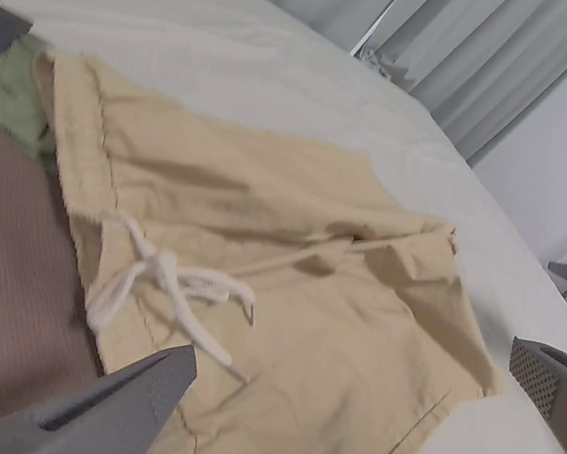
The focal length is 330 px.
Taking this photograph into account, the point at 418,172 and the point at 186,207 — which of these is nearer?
the point at 186,207

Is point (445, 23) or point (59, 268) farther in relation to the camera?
point (445, 23)

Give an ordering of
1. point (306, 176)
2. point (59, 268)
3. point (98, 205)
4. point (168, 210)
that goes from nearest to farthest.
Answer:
1. point (59, 268)
2. point (98, 205)
3. point (168, 210)
4. point (306, 176)

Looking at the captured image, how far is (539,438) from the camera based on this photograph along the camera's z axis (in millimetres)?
328

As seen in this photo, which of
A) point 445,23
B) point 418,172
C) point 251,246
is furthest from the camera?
point 445,23

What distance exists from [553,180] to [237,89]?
2187 mm

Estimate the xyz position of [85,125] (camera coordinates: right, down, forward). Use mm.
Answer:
(-120, -56, 183)

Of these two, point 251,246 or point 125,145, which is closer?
point 125,145

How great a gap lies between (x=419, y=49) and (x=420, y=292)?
1343mm

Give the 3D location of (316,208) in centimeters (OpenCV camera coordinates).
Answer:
(2.4, -1.3, 24.5)

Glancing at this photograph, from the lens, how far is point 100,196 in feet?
0.603

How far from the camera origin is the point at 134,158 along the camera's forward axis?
0.627 feet

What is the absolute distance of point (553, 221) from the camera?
1.734 m

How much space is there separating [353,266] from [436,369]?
0.132m

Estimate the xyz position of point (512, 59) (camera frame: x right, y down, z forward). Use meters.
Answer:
(1.193, -0.873, 1.352)

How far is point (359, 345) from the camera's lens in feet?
0.938

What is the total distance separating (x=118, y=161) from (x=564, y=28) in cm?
218.4

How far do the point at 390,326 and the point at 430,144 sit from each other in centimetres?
87.3

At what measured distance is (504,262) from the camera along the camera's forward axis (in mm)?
689

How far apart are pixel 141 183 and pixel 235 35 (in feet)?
1.629

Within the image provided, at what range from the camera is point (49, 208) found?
169 millimetres

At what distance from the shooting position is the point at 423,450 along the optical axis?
0.243 m

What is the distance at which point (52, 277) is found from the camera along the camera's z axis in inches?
5.99
